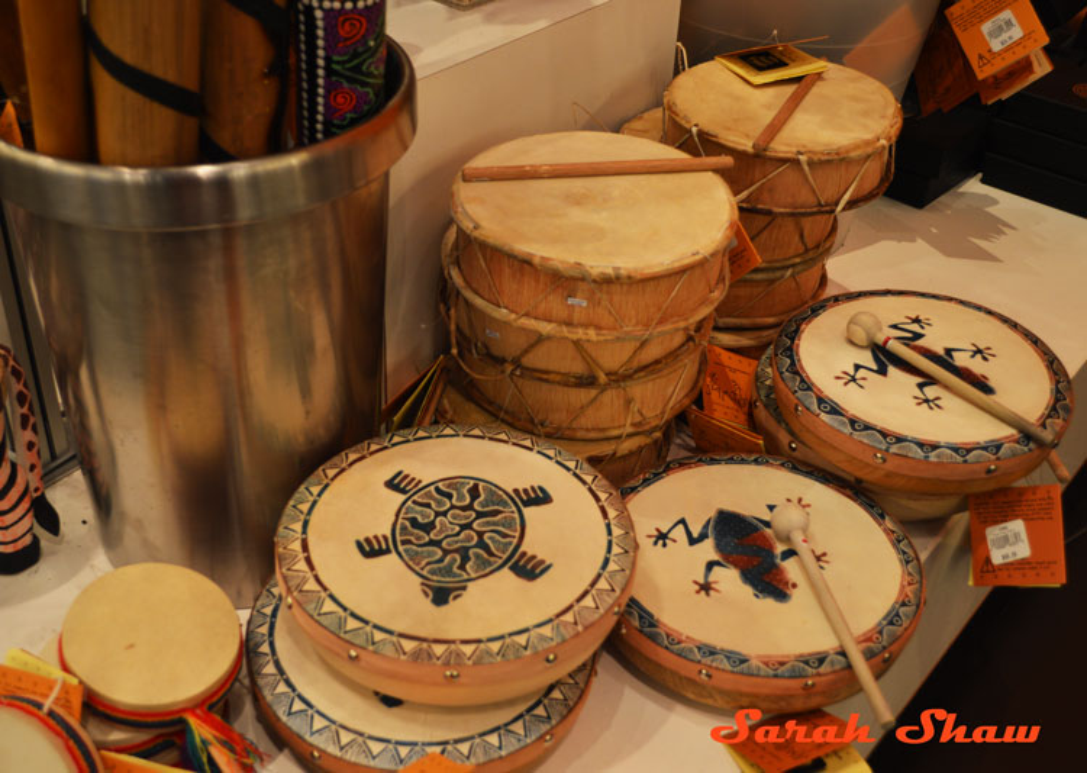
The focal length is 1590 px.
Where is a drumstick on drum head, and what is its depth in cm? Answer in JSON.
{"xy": [955, 385], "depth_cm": 130.9}
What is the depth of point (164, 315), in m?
1.03
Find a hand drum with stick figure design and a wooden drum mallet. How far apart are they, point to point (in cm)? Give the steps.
Hand drum with stick figure design: pixel (761, 586), depth ~ 118.7 cm
Wooden drum mallet: pixel (822, 592), depth ~ 116.9 cm
Gap across the image ~ 4.2 cm
Depth gap = 118.7 - 116.9 = 1.8 cm
Distance = sqrt(gap across the image**2 + depth gap**2) = sqrt(4.2**2 + 1.8**2) = 4.6 cm
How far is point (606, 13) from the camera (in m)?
1.41
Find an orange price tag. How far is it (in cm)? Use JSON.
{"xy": [1018, 537], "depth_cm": 131.1}
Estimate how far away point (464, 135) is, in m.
1.32
